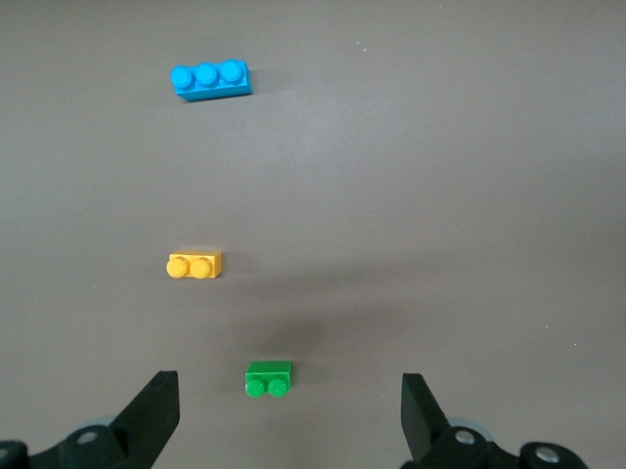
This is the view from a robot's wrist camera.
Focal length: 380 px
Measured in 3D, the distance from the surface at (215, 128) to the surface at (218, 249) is 6.7 in.
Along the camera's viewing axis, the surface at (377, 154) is 20.9 in out.
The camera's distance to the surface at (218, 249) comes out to 21.7 in.
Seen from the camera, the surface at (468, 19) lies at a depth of 19.8 in.
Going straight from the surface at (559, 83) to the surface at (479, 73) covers 4.4 in.
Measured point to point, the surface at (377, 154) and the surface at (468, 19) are 8.5 in apart.
